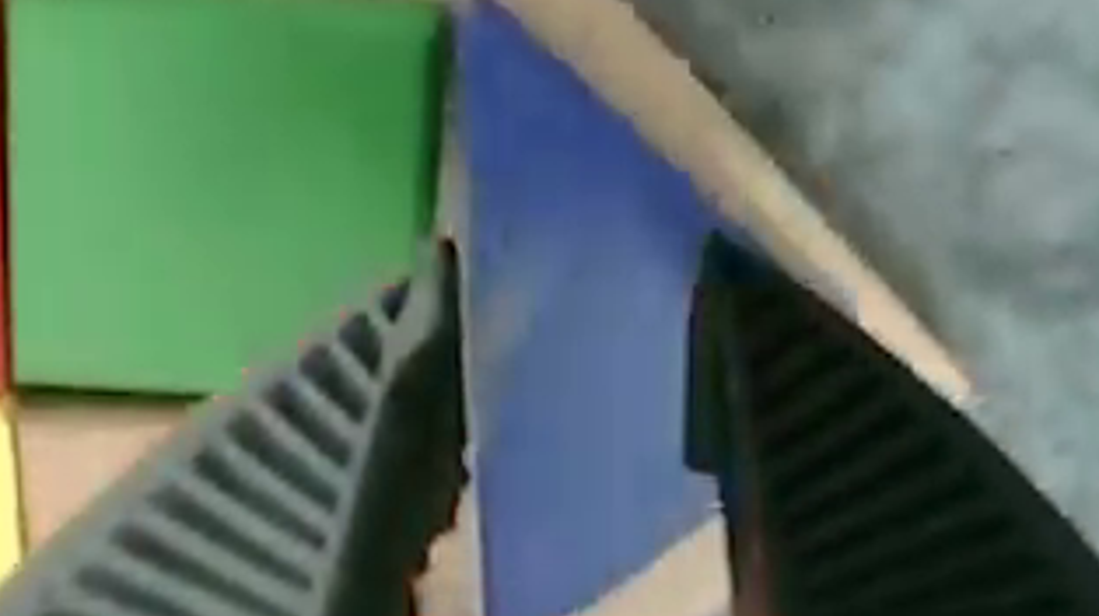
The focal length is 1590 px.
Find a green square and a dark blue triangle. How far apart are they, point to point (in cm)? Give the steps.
Green square: pixel (225, 148), depth ≈ 13.3 cm
Dark blue triangle: pixel (582, 229), depth ≈ 13.8 cm
Difference in the image plane ≈ 3.1 cm
Depth difference = 13.8 - 13.3 = 0.5 cm
Straight-line distance = sqrt(difference in the image plane^2 + depth difference^2) = sqrt(3.1^2 + 0.5^2) = 3.1 cm
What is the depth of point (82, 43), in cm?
13.0
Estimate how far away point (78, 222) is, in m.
0.135
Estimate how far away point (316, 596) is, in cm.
9.1
